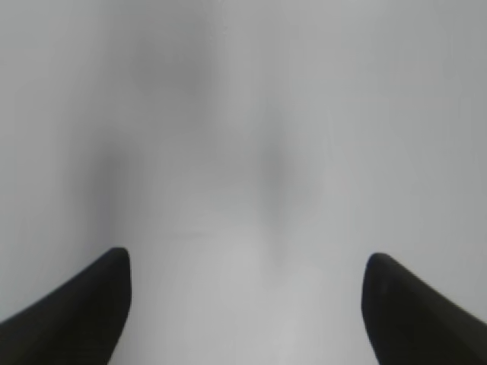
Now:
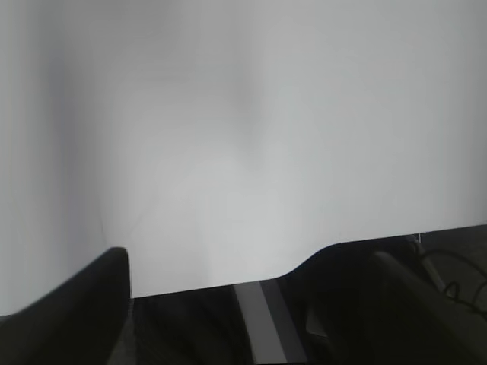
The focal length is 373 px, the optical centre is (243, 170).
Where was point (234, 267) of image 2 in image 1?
out of view
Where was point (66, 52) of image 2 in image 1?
[91, 208]
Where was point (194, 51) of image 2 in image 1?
[230, 208]
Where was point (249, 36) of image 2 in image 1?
[292, 193]
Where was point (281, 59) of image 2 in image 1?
[328, 218]
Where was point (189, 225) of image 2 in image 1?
out of view
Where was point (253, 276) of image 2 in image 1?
out of view
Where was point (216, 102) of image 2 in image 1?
[252, 265]
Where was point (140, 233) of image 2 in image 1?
out of view
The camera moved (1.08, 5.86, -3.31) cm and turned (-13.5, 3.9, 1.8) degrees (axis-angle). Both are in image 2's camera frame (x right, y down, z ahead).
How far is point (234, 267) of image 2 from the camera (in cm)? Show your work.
Same point in image 1: out of view, so can't triangulate
Estimated depth ≈ 32.7 cm
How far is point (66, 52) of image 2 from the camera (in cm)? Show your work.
Same point in image 1: (91, 208)
Lens distortion: small
Without the rotation = (91, 208) rotated by (13.5, -3.9, -1.8) degrees = (60, 125)
Disparity in y = 125 - 52 = 73 px
Pixels from centre = 125 - 170 = -45 px
Depth = (focal length × move down - pixels from centre × move ahead) / disparity = (373 × 5.86 - (-45) × (-3.31)) / 73 = (2185.78 - 148.95) / 73 = 2036.83 / 73 = 27.9 cm
